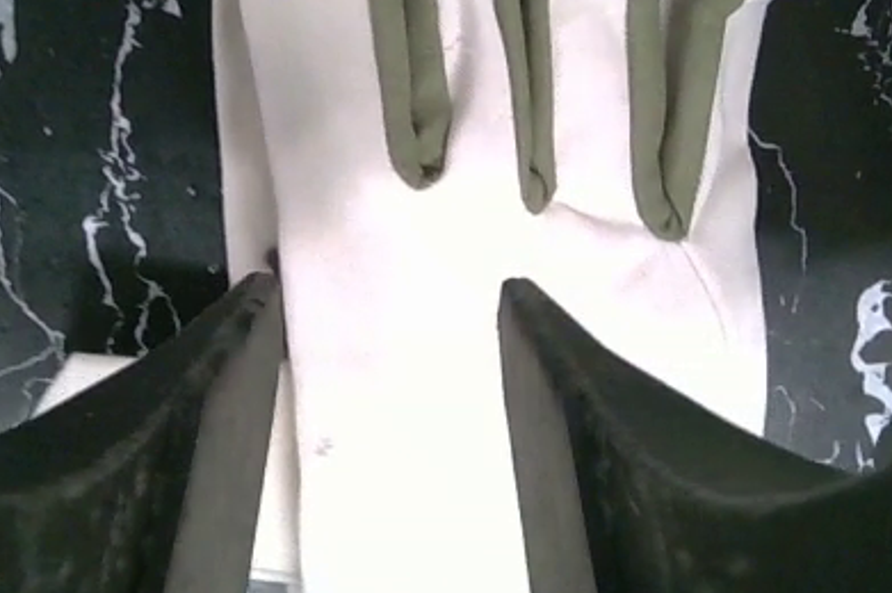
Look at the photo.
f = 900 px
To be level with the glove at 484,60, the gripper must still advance 2.8 inches.
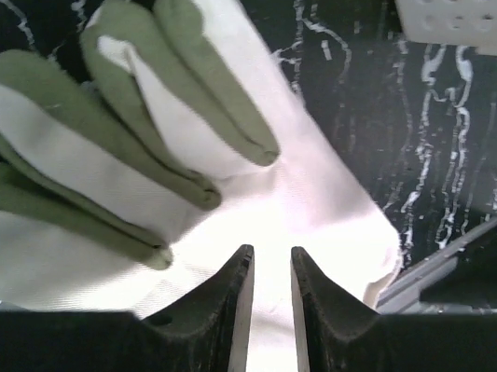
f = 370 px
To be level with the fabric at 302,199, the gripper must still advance 1.7 inches.
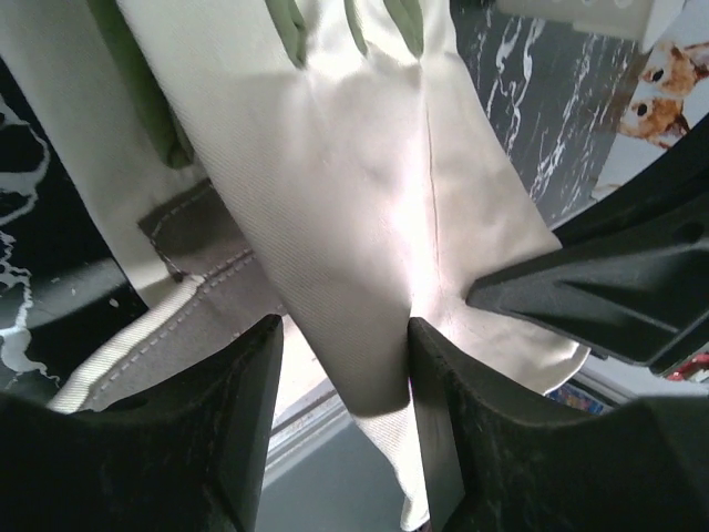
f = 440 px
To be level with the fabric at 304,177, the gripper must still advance 0.4 inches.
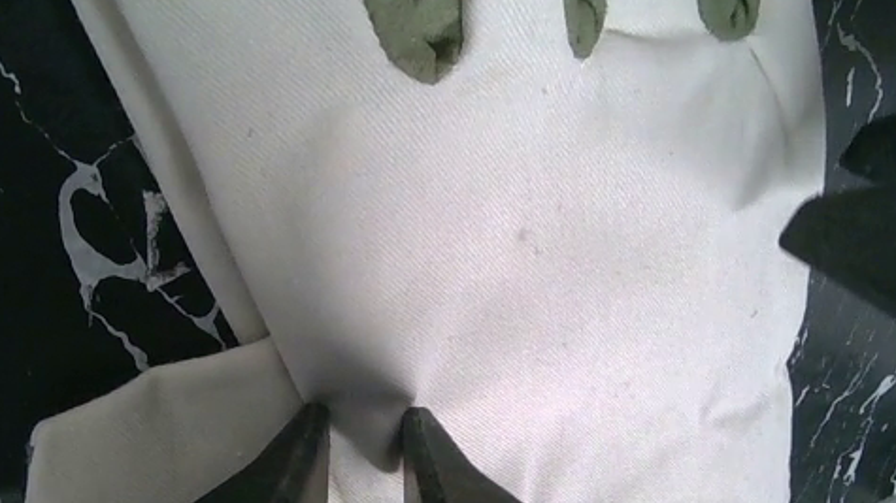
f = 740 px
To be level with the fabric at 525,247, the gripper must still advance 0.9 inches.
